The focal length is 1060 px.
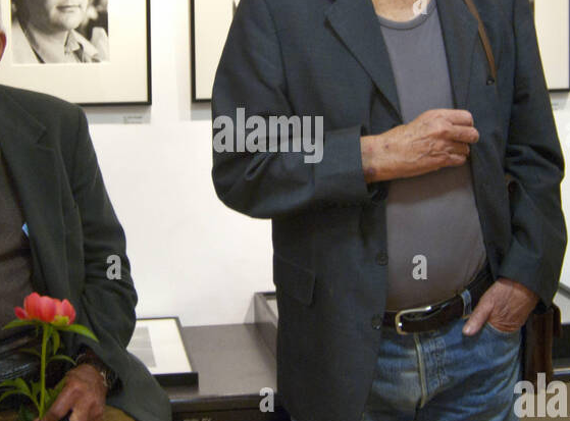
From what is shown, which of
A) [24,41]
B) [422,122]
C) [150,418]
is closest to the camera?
[422,122]

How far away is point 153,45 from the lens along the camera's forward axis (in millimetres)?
3358

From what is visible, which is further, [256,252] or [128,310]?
[256,252]

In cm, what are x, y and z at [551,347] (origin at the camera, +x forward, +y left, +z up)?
(243, -60, -31)

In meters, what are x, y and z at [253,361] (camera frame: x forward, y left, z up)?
(3.11, 0.09, -0.44)

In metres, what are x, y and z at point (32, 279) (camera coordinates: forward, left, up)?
(2.46, 0.59, -0.16)

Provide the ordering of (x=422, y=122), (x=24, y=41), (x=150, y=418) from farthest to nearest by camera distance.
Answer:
1. (x=24, y=41)
2. (x=150, y=418)
3. (x=422, y=122)

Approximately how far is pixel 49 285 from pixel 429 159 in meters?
0.93

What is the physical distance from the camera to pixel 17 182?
246 centimetres

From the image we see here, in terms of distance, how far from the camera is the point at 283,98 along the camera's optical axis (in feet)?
7.40

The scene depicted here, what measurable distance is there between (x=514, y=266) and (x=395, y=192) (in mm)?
294

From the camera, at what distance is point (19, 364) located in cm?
237

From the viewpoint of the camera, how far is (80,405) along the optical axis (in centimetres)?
237

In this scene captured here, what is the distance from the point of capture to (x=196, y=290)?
11.4ft

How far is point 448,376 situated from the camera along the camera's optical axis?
2.24 meters

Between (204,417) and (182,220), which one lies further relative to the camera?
(182,220)

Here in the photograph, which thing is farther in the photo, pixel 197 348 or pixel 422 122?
pixel 197 348

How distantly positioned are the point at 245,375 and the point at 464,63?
1180 millimetres

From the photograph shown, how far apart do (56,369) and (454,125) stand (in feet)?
3.50

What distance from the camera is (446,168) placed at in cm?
224

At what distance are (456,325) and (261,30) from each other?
75 cm

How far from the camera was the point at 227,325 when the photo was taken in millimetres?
3498

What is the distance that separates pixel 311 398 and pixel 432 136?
0.61 meters
